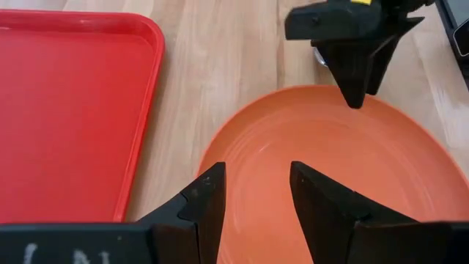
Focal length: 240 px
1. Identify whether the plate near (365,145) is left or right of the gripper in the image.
Right
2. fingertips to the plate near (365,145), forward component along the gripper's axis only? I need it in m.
Roughly 0.150 m
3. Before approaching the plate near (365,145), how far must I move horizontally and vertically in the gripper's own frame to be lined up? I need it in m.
0.135 m right, then 0.048 m down
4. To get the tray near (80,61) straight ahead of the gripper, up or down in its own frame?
Up
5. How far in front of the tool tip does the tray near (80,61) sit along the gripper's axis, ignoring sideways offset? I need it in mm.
Roughly 245 mm
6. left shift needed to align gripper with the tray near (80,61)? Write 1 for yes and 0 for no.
1
